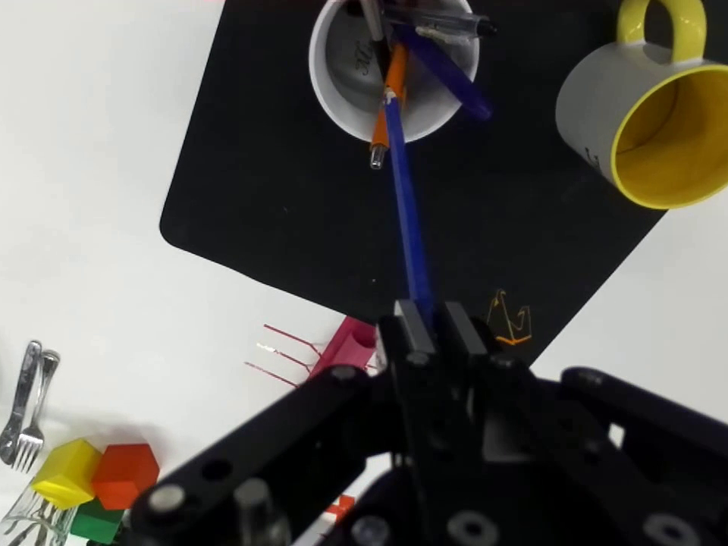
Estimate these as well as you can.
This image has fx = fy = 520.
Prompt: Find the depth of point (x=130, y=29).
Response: 34.6 cm

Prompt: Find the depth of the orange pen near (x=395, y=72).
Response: 29.6 cm

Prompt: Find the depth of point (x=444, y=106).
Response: 29.0 cm

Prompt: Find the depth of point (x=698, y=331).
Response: 50.2 cm

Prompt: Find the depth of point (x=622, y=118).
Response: 29.6 cm

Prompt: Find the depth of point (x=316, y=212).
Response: 42.4 cm

